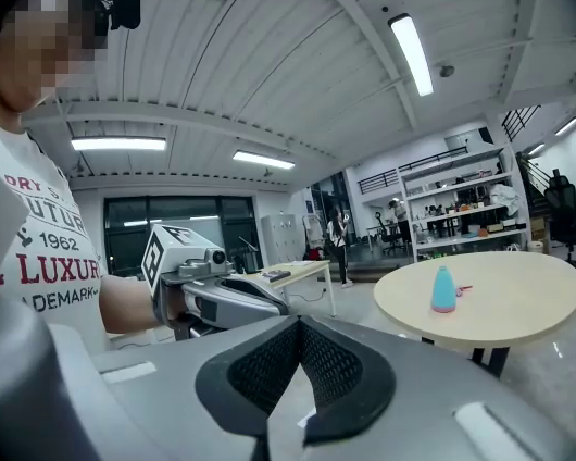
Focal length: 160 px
In this image, which is closer: the spot at pixel (274, 167) or the bottle at (445, 290)?
A: the bottle at (445, 290)
B: the spot at pixel (274, 167)
A
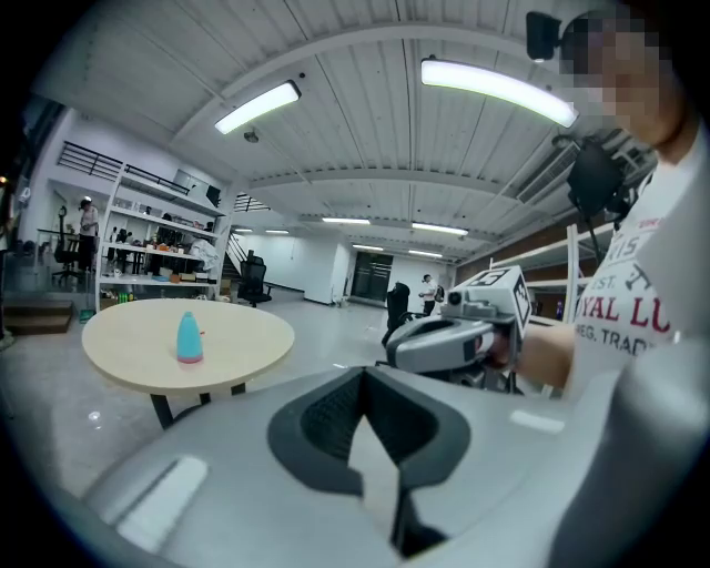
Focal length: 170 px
In this image, which is closer: the spot at pixel (205, 246) or the spot at pixel (435, 210)?
A: the spot at pixel (435, 210)
B: the spot at pixel (205, 246)
B
